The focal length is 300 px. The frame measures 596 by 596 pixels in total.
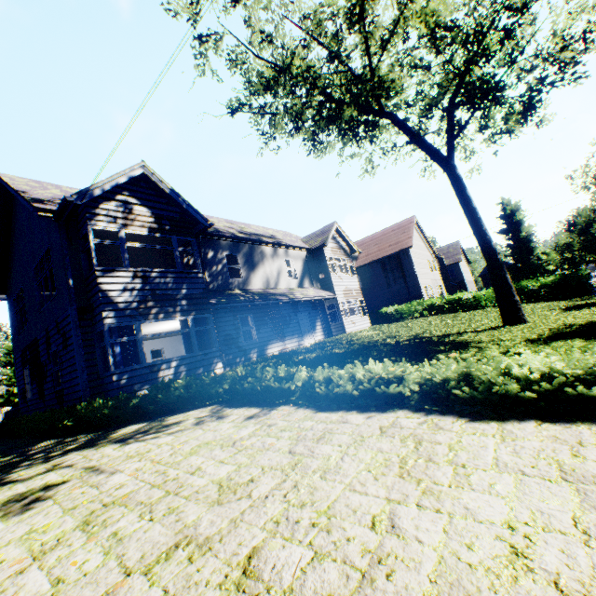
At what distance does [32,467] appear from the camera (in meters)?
5.37

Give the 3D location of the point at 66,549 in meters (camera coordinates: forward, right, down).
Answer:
(2.75, -2.13, 2.32)

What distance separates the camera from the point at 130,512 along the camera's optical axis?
3.19m

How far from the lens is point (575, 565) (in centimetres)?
176

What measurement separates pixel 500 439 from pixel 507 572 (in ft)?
6.16

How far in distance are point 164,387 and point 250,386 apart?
115 inches

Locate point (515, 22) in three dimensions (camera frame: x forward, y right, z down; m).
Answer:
(14.13, 10.31, -13.05)

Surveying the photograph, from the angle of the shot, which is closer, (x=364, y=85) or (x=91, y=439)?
(x=91, y=439)

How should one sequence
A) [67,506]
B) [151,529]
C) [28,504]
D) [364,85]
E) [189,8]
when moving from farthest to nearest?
1. [189,8]
2. [364,85]
3. [28,504]
4. [67,506]
5. [151,529]

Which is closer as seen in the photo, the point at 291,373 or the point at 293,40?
the point at 291,373

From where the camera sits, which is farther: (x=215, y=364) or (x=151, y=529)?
(x=215, y=364)

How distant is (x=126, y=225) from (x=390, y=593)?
41.2 ft

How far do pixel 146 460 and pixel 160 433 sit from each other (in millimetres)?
1346

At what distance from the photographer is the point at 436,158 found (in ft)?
44.2

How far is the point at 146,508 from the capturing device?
126 inches

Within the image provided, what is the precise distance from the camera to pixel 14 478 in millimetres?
4898

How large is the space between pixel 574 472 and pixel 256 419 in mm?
4509

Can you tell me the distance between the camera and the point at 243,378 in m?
7.76

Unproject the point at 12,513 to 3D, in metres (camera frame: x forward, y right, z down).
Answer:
(3.63, -3.48, 2.63)

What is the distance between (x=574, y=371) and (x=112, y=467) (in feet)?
21.7

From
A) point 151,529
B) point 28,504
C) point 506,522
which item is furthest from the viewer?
point 28,504

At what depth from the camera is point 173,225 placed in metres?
12.8

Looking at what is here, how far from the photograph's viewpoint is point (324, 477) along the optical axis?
3213 mm
